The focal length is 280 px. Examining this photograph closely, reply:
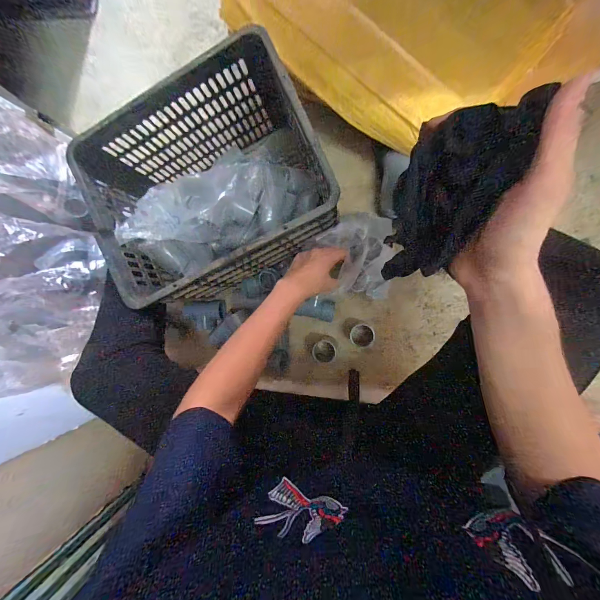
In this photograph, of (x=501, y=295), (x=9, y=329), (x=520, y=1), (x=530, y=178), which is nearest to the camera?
(x=530, y=178)

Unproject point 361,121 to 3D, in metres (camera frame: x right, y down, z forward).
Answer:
(0.130, -0.379, 0.599)

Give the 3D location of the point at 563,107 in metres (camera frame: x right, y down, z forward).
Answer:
(0.160, -0.117, 0.172)

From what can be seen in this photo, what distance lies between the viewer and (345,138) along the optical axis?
0.647 metres

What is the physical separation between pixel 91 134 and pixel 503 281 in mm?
715

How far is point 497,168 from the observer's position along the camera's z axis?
0.673 feet

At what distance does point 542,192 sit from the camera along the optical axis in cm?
18.6

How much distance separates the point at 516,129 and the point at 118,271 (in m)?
0.616

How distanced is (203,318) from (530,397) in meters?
0.703

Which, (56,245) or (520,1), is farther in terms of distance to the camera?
(56,245)

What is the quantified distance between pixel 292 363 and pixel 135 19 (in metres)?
1.109

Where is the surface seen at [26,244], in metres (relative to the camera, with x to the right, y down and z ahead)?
(-0.590, -0.120, 0.609)

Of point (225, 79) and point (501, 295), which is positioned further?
point (225, 79)

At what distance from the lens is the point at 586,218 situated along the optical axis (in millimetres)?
662

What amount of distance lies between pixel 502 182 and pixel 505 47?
1.852 feet

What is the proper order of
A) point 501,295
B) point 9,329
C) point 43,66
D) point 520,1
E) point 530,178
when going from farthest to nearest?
point 43,66, point 9,329, point 520,1, point 501,295, point 530,178

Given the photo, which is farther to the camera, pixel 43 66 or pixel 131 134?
pixel 43 66

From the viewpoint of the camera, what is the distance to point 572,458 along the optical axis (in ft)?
0.832

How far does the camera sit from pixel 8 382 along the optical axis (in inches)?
23.07

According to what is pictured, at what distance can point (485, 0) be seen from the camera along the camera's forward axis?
1.698 feet

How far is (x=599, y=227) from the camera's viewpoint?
0.650 metres

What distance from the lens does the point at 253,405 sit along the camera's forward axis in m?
0.530

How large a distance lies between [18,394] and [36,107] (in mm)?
773
